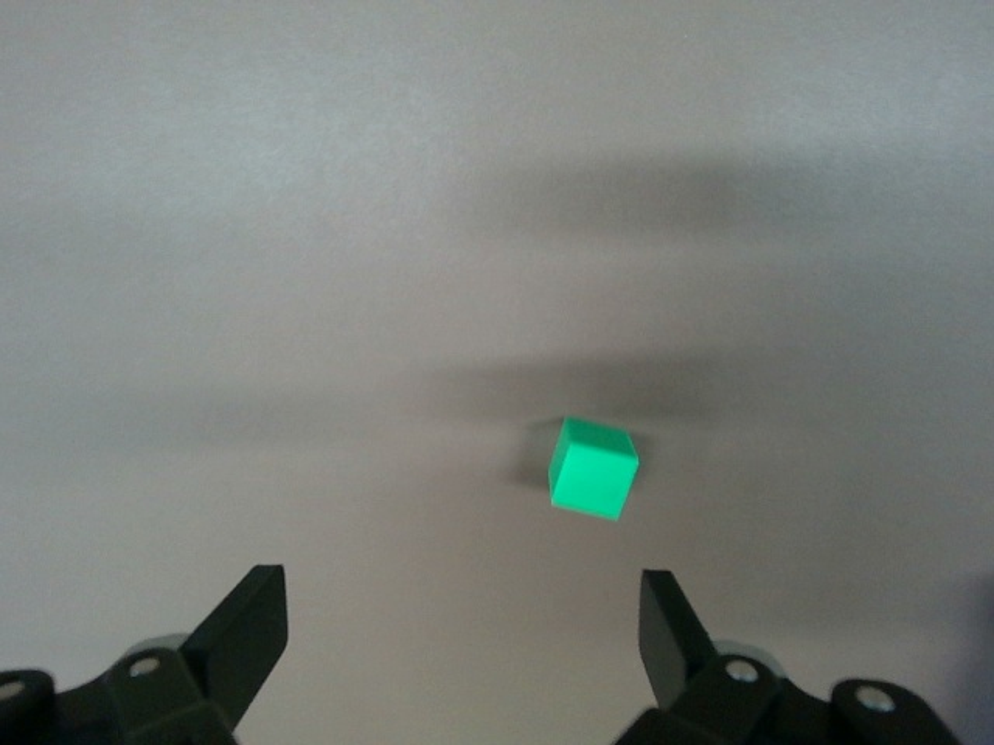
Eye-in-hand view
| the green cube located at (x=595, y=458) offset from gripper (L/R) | 54 mm to the right |
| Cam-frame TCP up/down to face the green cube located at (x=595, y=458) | Up |
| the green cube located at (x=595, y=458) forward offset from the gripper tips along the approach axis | 123 mm |
